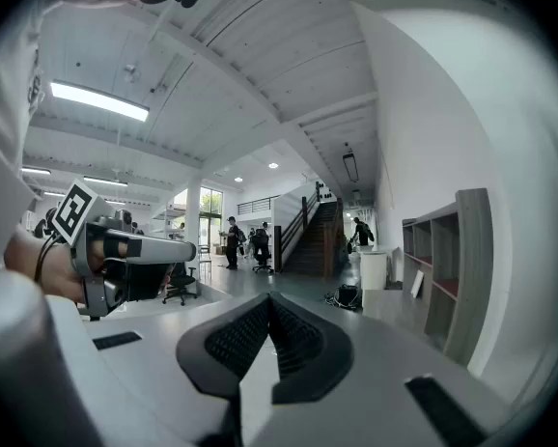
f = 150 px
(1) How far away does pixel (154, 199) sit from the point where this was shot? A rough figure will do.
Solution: 159in
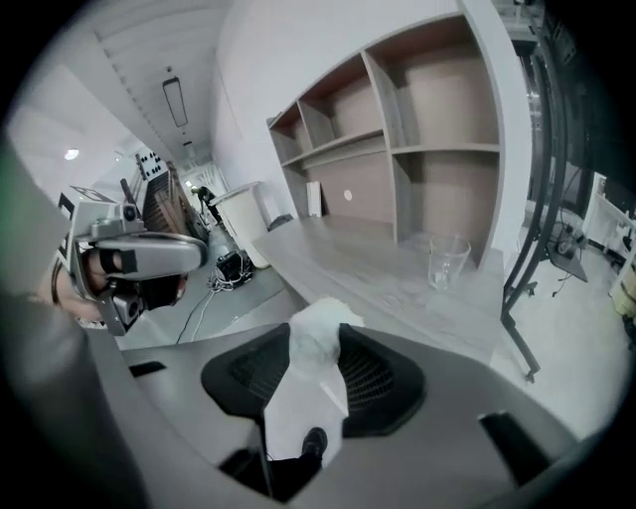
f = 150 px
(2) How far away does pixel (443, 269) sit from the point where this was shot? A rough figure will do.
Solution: 10in
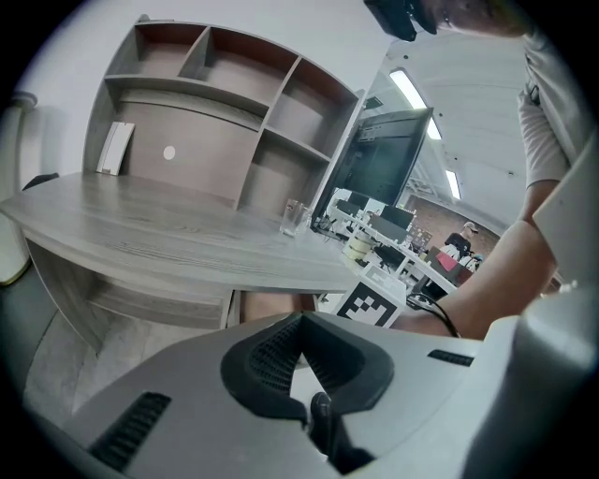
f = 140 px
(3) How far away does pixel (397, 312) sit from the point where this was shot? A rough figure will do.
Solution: 5in
